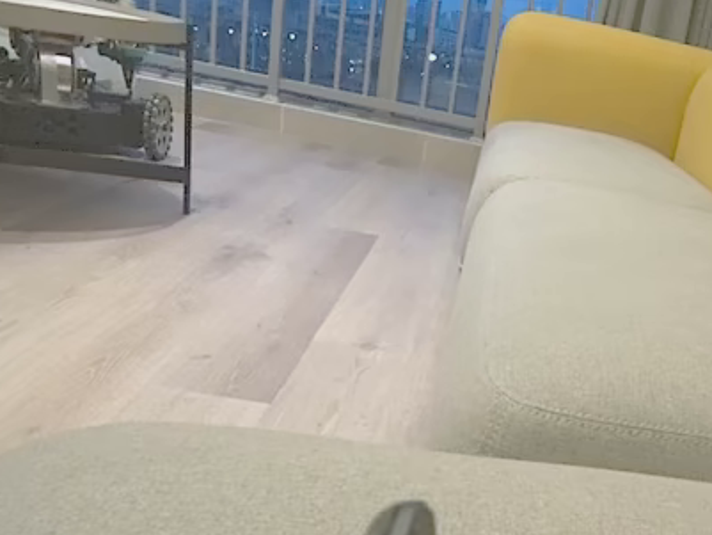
Prompt: What is the direct line distance between the spot at pixel (238, 63) and the spot at pixel (16, 123) in feet? Return JSON.
Response: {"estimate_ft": 4.2}

Prompt: What is the direct line distance between the spot at pixel (324, 66) and the spot at pixel (245, 207) in feet? Return JSON.
Response: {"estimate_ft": 4.5}

Prompt: What is the direct line distance between the spot at pixel (512, 297) and the spot at pixel (340, 480) in feet? Return JSON.
Response: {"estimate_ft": 1.5}

